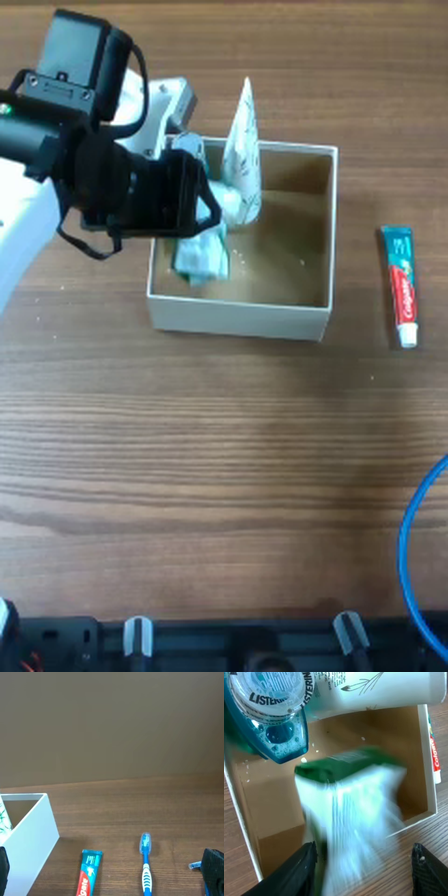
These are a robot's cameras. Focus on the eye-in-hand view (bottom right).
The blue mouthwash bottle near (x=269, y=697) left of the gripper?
Yes.
